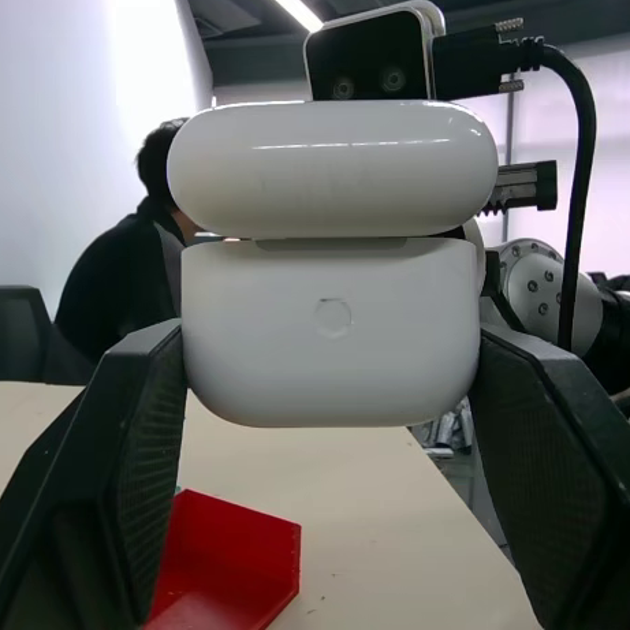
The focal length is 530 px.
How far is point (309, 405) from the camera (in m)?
0.087
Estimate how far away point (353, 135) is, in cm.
7.8
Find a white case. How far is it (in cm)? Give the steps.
Position in the image: (308, 332)
Edges: (183, 335), (479, 330)
Size in pixels = √((479 - 183)² + (335 - 330)²) = 296 px
Physical size ≈ 5.0 cm
Depth = focal length × physical size / size in pixels = 530 × 5.0 / 296 = 9.0 cm
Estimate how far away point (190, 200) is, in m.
0.081
